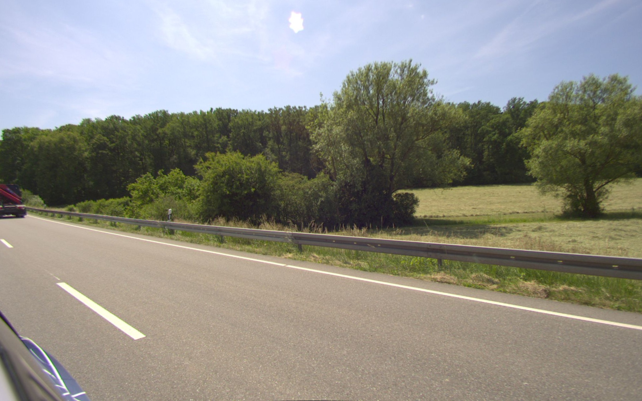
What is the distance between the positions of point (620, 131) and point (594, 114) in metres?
4.86

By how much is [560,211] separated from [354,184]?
23.7 metres

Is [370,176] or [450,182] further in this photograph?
[450,182]

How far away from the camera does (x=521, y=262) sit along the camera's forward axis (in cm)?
558

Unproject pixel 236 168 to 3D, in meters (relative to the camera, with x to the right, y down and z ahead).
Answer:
(-6.08, -2.27, 25.57)

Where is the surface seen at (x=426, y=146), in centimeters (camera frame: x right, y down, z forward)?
(1013, -478, 3074)

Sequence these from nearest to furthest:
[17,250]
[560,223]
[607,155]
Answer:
[17,250] < [560,223] < [607,155]

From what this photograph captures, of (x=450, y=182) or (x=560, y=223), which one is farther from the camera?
(x=450, y=182)

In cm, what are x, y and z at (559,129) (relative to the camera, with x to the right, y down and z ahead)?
(2196, -617, 3010)

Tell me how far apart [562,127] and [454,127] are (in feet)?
39.3

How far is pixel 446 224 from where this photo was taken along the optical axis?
29.5 metres

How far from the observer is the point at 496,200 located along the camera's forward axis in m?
58.2

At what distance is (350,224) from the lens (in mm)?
29255

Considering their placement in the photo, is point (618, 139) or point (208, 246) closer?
point (208, 246)

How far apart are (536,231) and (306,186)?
643 inches

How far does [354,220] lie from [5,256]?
911 inches

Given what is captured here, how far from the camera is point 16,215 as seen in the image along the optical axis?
32934mm

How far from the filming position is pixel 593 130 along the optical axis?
29.2 metres

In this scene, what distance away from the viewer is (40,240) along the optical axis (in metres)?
14.4

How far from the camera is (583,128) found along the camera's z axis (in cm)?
3063

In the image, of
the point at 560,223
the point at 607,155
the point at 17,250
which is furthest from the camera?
the point at 607,155

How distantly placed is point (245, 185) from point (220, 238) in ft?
45.0

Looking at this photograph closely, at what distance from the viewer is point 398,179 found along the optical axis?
29.5 meters
